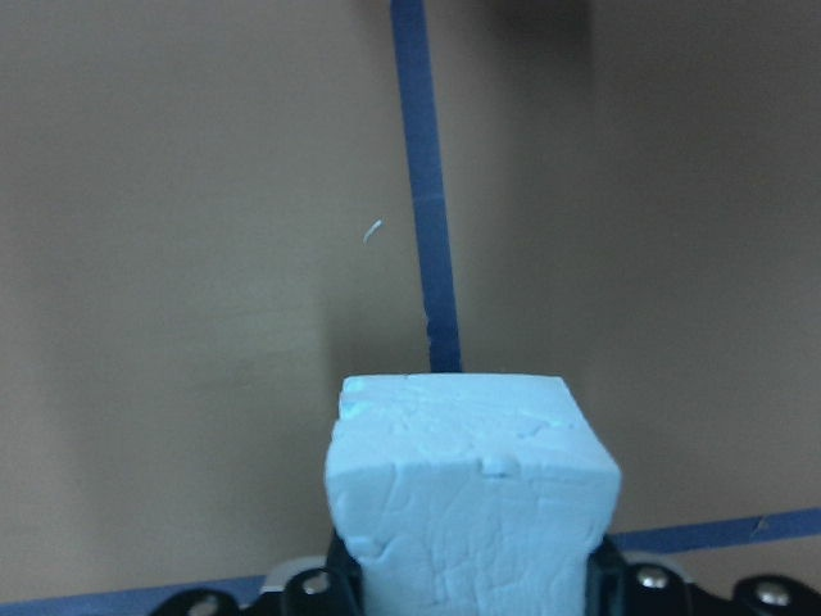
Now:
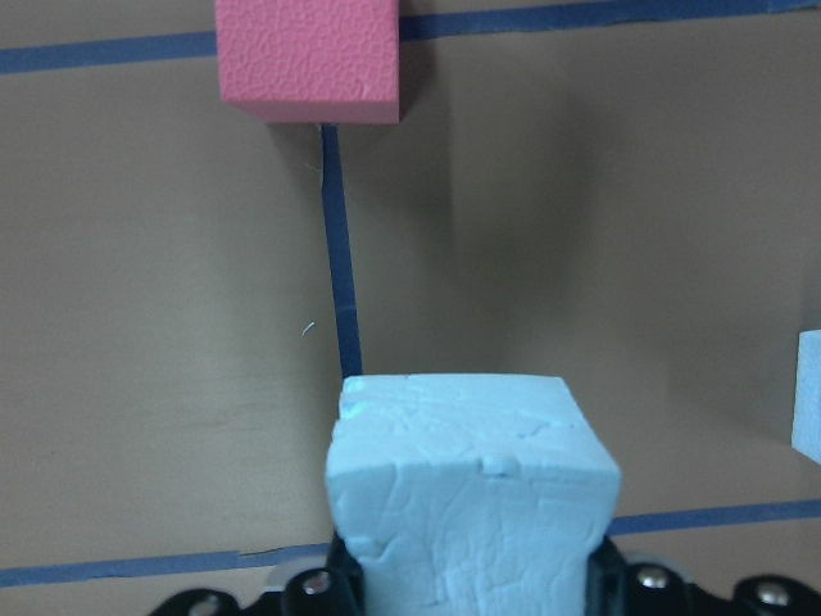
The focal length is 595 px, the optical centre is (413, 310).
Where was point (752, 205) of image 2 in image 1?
out of view
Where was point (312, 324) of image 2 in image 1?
[378, 223]
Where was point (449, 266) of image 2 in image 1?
[583, 128]
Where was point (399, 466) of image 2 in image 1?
moved
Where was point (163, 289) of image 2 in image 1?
[154, 177]
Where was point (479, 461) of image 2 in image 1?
moved
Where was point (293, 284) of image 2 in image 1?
[349, 163]
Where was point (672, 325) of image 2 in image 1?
out of view
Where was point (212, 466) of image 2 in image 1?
[235, 444]
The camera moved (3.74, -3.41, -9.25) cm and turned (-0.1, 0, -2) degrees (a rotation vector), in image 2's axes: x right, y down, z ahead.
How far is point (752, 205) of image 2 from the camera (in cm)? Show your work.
Same point in image 1: out of view, so can't triangulate
Estimated depth ≈ 27.3 cm
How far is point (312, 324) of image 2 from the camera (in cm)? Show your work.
Same point in image 1: (378, 223)
Lens distortion: small
Without the rotation = (378, 223) rotated by (0.1, 0, 2) degrees = (381, 221)
Shift in y = 221 - 324 = -103 px
Pixels from centre = 221 - 310 = -89 px
Depth = (focal length × move down - pixels from centre × move ahead) / shift = (595 × (-3.41) - (-89) × (-9.25)) / (-103) = (-2028.95 - 823.25) / (-103) = -2852.2 / (-103) = 27.7 cm
